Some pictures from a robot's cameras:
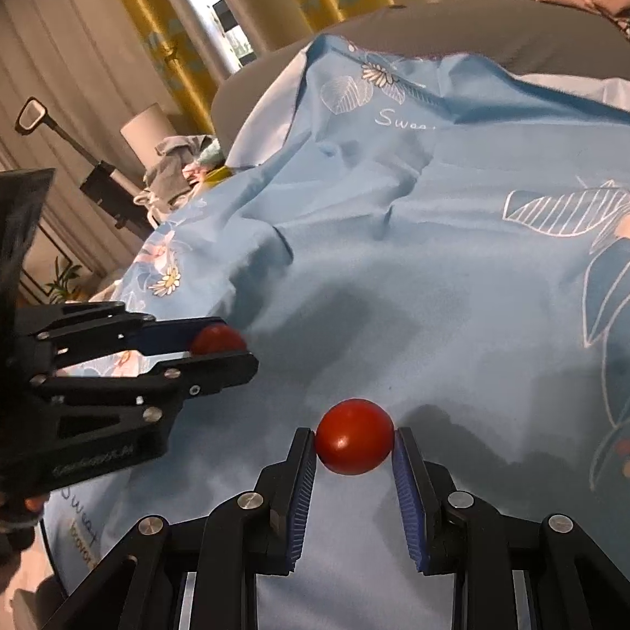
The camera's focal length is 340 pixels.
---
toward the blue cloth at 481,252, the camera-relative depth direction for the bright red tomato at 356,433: farther
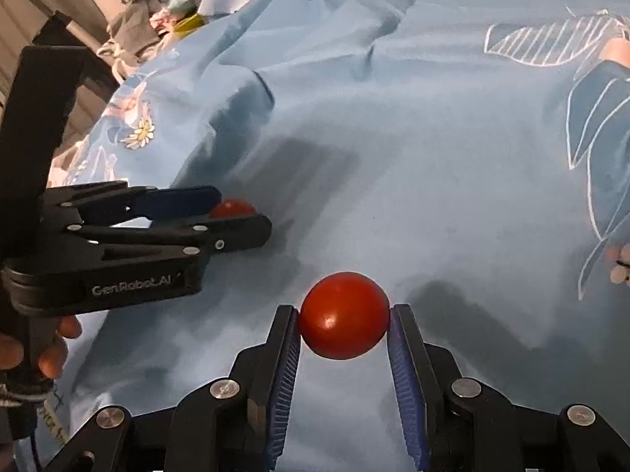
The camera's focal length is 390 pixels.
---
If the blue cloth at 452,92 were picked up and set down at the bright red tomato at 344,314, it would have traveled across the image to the left.
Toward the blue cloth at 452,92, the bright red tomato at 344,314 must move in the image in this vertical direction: up.
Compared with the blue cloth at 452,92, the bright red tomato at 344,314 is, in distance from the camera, closer.
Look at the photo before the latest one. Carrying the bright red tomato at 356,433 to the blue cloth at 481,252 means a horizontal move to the right in the frame.
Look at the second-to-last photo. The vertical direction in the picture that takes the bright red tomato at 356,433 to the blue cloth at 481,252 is up.
